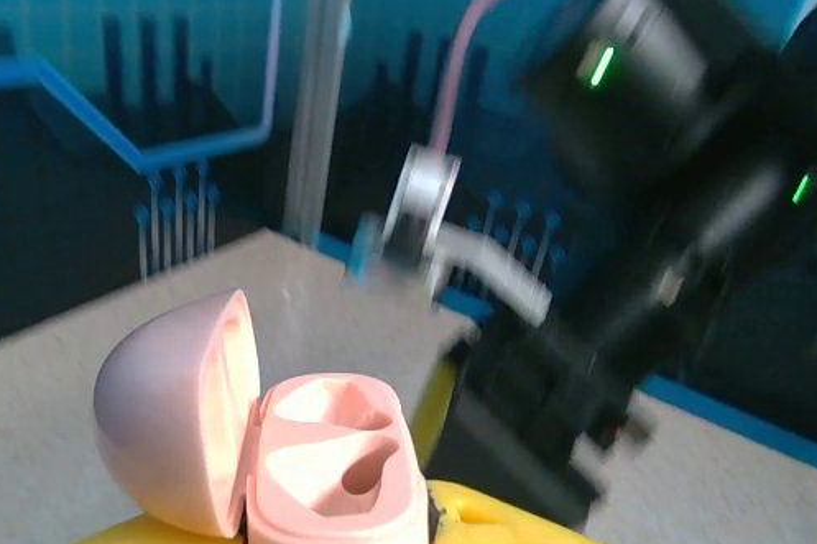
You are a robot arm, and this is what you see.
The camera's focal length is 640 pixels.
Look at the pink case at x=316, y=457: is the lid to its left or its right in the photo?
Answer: left
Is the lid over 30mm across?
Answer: No
